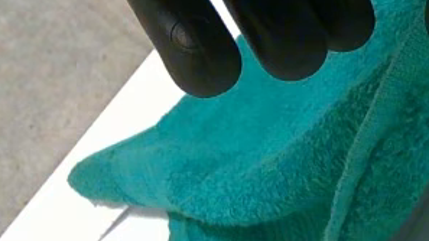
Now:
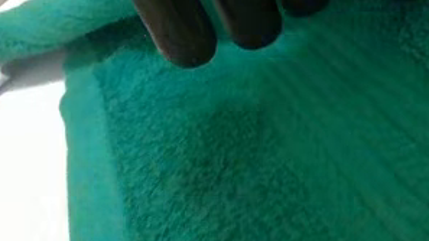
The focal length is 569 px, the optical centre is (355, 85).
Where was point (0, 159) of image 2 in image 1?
out of view
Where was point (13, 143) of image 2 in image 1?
out of view
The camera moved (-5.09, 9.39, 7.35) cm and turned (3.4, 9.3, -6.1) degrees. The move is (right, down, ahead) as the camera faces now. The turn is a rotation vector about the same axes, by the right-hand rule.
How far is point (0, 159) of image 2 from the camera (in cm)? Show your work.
Same point in image 1: out of view, so can't triangulate
Estimated depth ≈ 23.2 cm
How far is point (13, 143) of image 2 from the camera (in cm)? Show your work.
Same point in image 1: out of view, so can't triangulate
Estimated depth ≈ 23.6 cm
